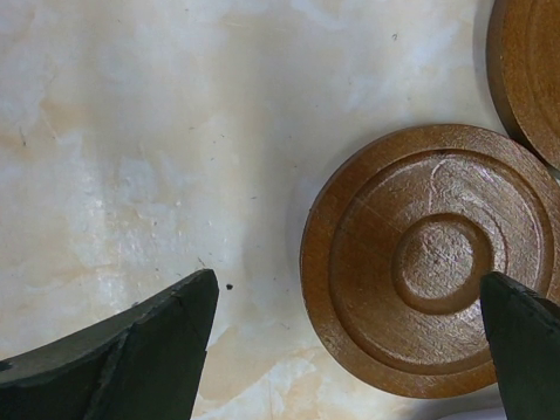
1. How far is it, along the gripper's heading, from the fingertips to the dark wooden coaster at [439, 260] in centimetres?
2.4 centimetres
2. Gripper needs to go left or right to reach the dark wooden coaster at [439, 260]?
right
